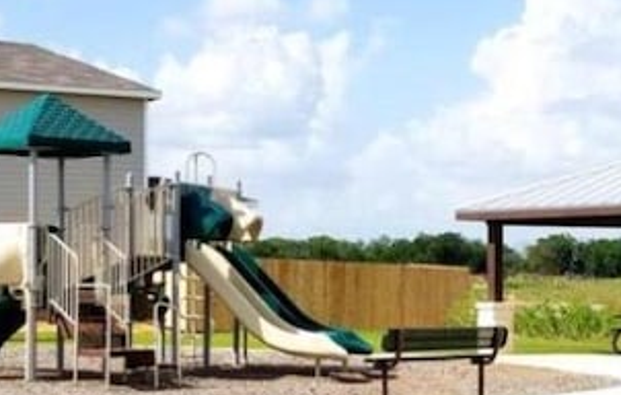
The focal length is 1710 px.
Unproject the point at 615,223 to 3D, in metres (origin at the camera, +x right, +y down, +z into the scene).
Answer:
(5.21, 0.43, 29.00)

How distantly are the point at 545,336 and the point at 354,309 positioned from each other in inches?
261

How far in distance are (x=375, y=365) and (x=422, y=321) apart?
21122 millimetres

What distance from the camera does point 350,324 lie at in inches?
1573

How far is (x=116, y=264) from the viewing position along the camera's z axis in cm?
2103

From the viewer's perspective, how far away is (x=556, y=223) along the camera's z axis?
28734 millimetres

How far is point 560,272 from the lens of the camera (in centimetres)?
7057

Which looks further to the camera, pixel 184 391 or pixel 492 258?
pixel 492 258

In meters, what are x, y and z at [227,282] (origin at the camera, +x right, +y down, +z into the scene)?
(-1.05, 1.08, 21.62)

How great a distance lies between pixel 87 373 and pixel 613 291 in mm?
41458

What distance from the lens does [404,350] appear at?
18716mm

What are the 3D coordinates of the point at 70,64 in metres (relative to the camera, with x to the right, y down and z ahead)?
(-5.35, -2.96, 38.82)

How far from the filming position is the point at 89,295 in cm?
2164

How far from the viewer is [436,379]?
21493 millimetres

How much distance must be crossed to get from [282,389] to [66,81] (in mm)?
18831

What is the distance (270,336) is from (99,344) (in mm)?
2064

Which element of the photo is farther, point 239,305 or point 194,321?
point 194,321

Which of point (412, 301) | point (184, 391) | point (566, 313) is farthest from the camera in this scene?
point (412, 301)

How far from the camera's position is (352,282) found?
4006cm

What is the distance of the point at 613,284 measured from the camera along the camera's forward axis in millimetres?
68252

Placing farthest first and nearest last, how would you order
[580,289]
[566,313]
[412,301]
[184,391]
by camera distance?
1. [580,289]
2. [412,301]
3. [566,313]
4. [184,391]

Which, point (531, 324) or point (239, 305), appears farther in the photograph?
point (531, 324)

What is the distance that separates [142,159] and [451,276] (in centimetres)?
867
